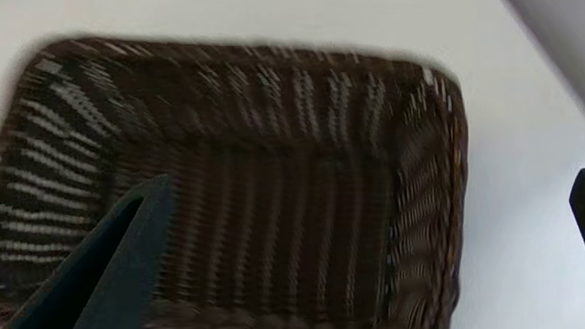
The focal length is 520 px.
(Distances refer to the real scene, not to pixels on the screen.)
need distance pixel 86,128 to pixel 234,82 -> 14 cm
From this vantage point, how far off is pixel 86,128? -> 42 cm
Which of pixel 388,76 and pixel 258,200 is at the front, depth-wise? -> pixel 388,76
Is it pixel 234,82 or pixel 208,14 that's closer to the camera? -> pixel 234,82
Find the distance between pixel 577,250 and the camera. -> 37 cm
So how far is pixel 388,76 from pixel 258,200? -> 15 cm
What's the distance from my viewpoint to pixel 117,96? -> 40 cm
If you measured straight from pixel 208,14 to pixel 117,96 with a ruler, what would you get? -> 13 cm
